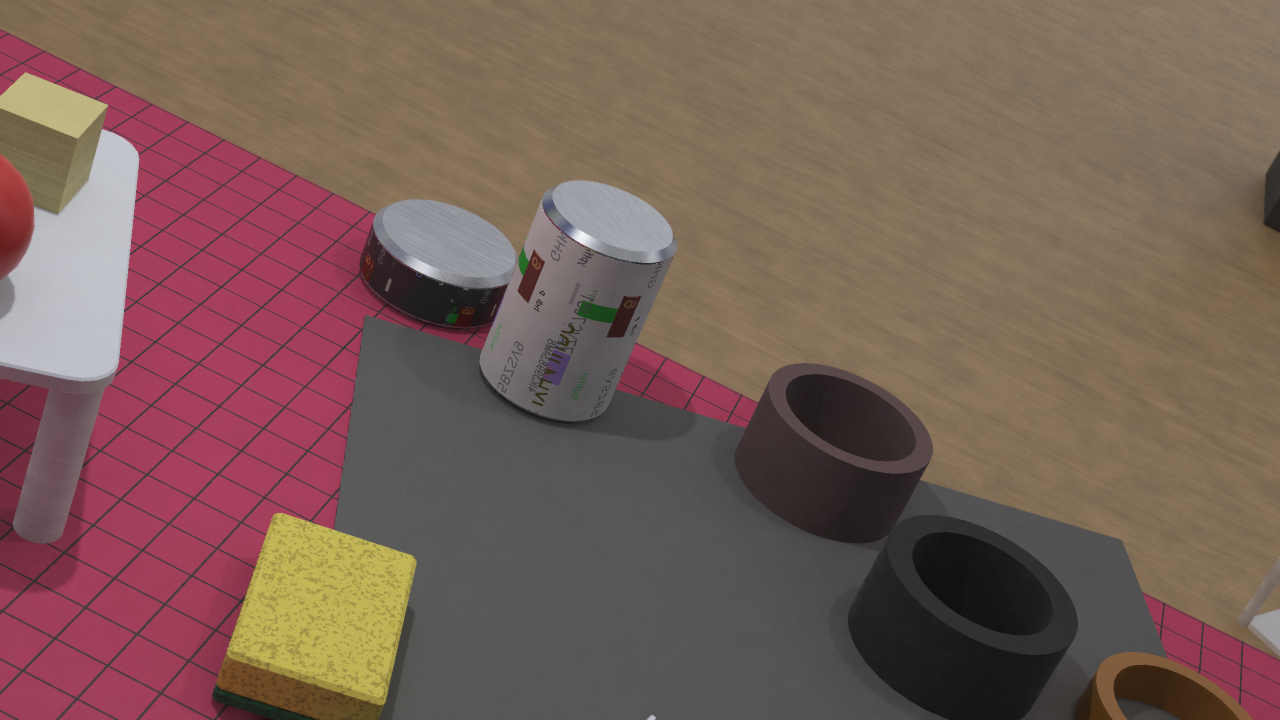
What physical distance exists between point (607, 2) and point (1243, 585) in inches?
57.15

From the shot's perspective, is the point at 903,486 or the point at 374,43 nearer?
the point at 903,486

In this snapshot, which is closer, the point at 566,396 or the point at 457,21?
the point at 566,396

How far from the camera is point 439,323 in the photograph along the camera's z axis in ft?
3.72

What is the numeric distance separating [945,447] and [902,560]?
159.6 centimetres

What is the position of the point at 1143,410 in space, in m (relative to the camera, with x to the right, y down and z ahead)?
(0.697, 0.070, 2.894)

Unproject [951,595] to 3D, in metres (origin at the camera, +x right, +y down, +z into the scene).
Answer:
(0.161, 0.122, 1.082)

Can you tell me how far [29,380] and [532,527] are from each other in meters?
0.28

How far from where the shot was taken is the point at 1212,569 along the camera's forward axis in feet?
8.49

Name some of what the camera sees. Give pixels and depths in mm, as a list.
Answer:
- block (50,138): 901 mm

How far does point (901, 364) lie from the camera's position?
274.0cm

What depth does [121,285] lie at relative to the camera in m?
0.89

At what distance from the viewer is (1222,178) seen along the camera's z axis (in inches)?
150.82

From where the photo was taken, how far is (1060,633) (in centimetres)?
101.8

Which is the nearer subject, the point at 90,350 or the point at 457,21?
the point at 90,350

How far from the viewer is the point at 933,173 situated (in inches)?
131.26

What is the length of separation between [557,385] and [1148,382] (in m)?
2.04

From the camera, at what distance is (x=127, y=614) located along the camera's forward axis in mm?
863
